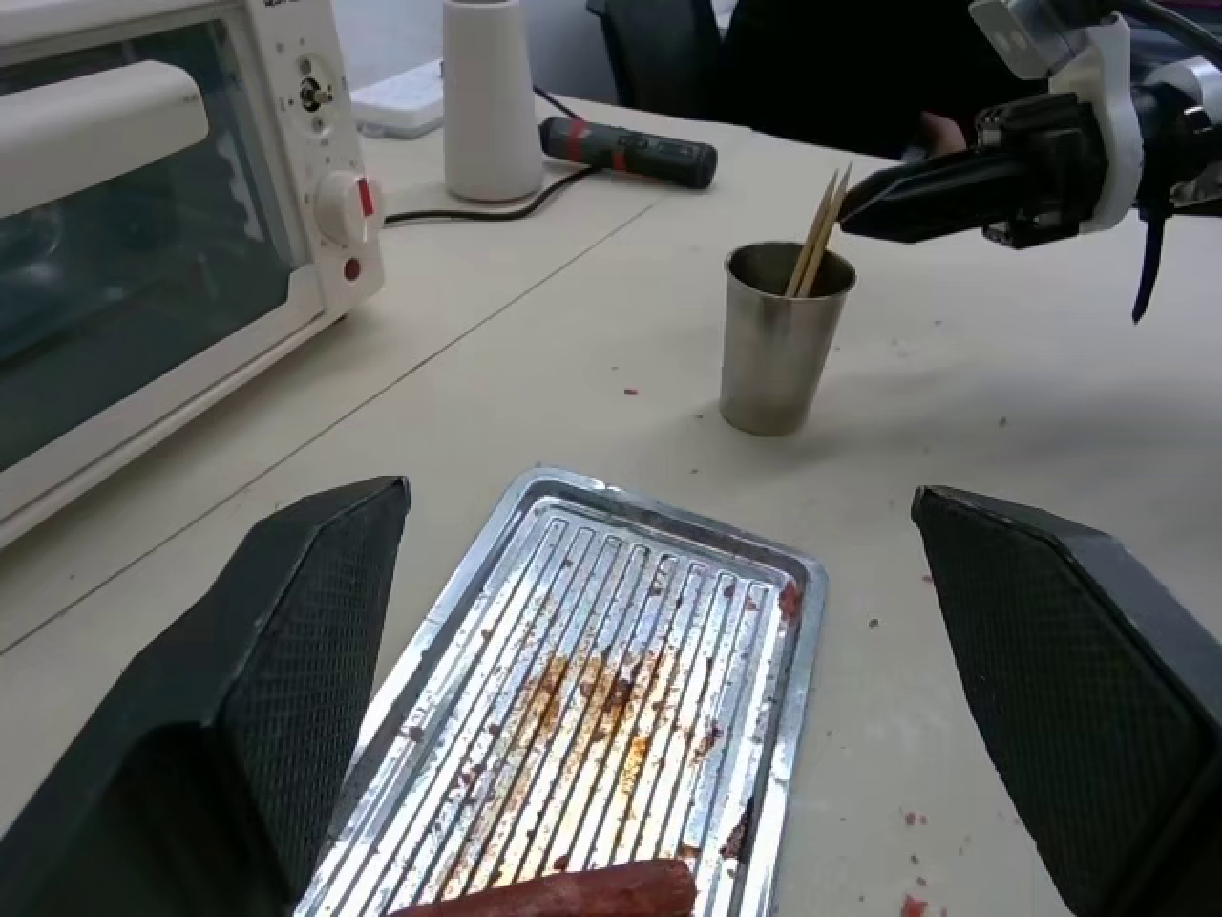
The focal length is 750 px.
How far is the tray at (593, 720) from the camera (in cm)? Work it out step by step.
Physical size ≈ 14.0 cm
Opposite edges: (384, 685), (792, 755)
Apparent size = √((792 - 384)² + (755 - 685)²) = 414 px
Distance = focal length × physical size / apparent size = 750 × 14.0 / 414 = 25.4 cm
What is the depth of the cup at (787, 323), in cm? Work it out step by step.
Physical size ≈ 9.4 cm
Opposite edges: (783, 433), (791, 243)
Apparent size = √((791 - 783)² + (433 - 243)²) = 190 px
Distance = focal length × physical size / apparent size = 750 × 9.4 / 190 = 37.1 cm
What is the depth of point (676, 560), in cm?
30.6
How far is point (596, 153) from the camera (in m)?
0.661
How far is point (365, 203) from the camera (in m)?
0.396
